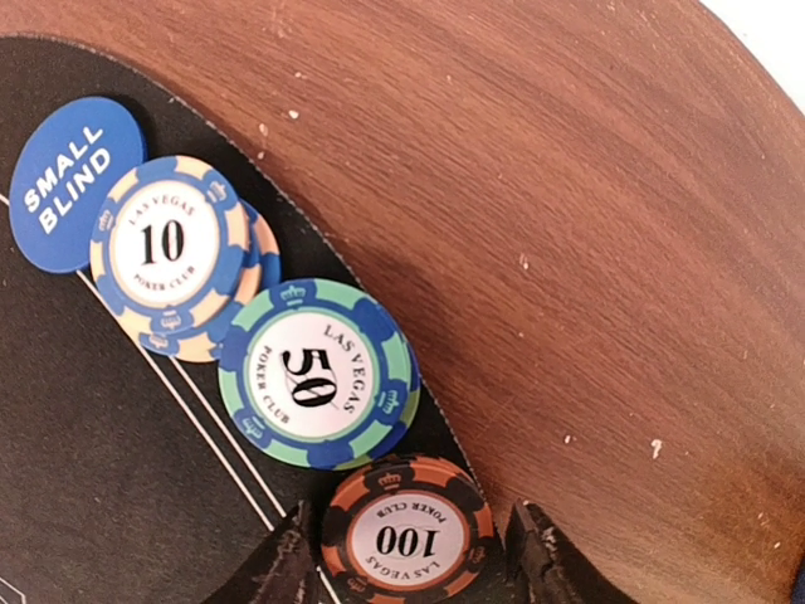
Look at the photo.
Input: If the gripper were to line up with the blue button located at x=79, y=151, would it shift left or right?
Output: Left.
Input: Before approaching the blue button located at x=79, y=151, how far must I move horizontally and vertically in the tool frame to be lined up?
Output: 3.5 inches left; 3.5 inches up.
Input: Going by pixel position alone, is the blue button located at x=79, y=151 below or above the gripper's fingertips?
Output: Above.
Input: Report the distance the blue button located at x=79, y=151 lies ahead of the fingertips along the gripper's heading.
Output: 1.2 inches.
